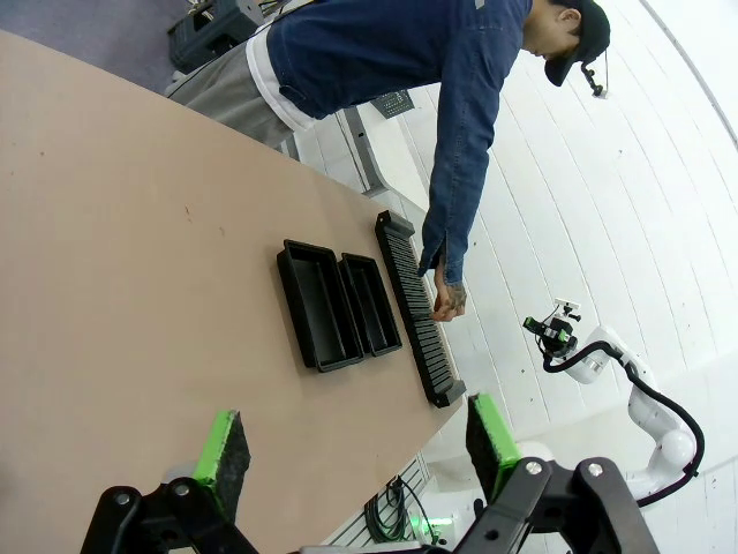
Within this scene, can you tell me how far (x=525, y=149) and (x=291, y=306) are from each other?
1795mm

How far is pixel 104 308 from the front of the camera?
12.34 inches

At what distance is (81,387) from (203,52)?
2042 mm

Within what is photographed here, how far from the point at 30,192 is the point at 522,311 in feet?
6.457

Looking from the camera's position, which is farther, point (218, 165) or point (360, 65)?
point (360, 65)

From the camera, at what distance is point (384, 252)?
38.35 inches

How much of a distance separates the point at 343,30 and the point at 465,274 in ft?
4.904

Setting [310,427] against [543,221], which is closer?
[310,427]

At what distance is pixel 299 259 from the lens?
0.623 m

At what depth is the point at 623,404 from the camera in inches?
64.85

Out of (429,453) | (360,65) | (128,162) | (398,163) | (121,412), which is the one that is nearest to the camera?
(121,412)

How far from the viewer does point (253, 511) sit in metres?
0.374

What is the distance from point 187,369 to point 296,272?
0.266 m

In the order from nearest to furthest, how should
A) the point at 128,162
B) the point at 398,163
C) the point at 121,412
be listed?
the point at 121,412
the point at 128,162
the point at 398,163

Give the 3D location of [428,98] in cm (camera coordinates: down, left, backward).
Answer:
(-104.8, -34.6, -220.5)

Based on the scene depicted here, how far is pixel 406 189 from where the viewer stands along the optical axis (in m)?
1.475

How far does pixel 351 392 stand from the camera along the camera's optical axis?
635 millimetres

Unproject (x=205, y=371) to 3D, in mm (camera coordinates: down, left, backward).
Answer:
(91, 166, -398)

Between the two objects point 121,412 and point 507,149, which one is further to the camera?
point 507,149

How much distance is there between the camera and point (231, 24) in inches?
65.52

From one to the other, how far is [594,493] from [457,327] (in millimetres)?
2045

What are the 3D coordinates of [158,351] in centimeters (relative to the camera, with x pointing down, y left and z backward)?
(6.5, 19.6, -35.3)

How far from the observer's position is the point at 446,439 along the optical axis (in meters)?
2.098
